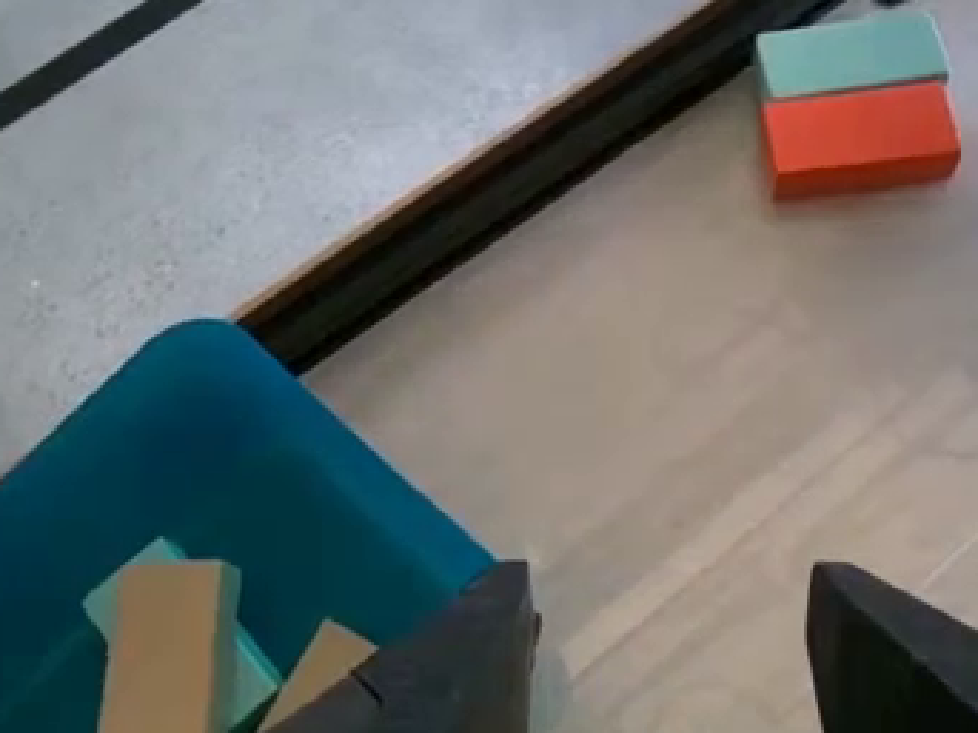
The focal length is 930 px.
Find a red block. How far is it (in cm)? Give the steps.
Position in the image: (871, 138)
Edges: (767, 152), (957, 128)
Apparent size = sqrt((957 - 767)^2 + (152 - 128)^2) = 192 px
Real size ≈ 6.2 cm
Depth = focal length * real size / apparent size = 930 * 6.2 / 192 = 30.0 cm
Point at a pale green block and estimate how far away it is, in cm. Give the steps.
Position in the image: (871, 52)
Edges: (760, 65), (938, 42)
Apparent size = sqrt((938 - 760)^2 + (65 - 42)^2) = 179 px
Real size ≈ 6.1 cm
Depth = focal length * real size / apparent size = 930 * 6.1 / 179 = 31.7 cm
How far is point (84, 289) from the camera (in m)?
1.316
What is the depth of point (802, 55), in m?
0.313
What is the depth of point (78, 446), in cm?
23.4
